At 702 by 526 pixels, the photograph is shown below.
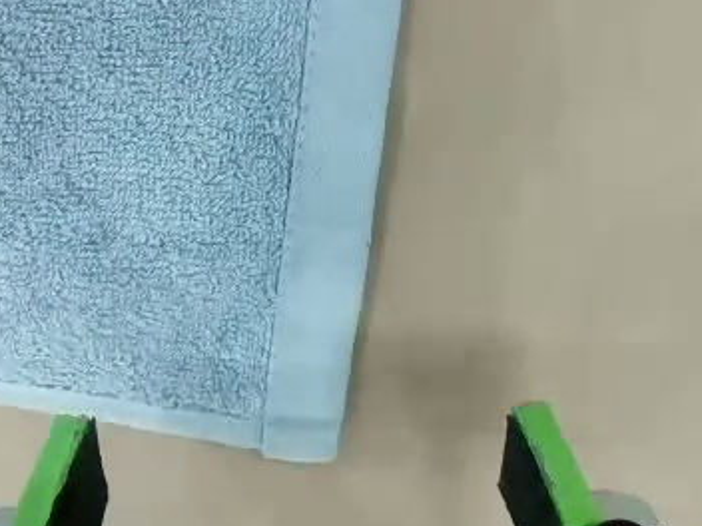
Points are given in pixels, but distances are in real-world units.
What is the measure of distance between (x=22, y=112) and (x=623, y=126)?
13.0cm

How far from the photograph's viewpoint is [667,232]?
155 mm

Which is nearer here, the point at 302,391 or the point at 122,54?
the point at 122,54

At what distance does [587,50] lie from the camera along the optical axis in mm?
142

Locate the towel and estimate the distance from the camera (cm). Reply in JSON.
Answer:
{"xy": [6, 76], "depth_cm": 14.0}

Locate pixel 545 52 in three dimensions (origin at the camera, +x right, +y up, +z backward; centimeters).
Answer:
(4.1, 4.3, -14.2)

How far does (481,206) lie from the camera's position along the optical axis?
15.2 centimetres

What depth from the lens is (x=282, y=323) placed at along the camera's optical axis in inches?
6.28

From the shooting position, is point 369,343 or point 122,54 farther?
point 369,343

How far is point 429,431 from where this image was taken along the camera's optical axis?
0.556 feet

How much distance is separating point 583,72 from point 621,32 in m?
0.012

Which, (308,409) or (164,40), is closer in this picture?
(164,40)

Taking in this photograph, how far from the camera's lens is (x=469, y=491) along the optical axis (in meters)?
0.175

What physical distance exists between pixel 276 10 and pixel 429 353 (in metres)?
0.082

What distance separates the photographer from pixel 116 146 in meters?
0.146

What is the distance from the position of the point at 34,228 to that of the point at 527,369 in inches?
4.61

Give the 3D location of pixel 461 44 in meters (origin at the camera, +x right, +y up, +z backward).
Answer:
(0.023, 0.044, -0.142)

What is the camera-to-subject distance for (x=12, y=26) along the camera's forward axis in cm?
13.6
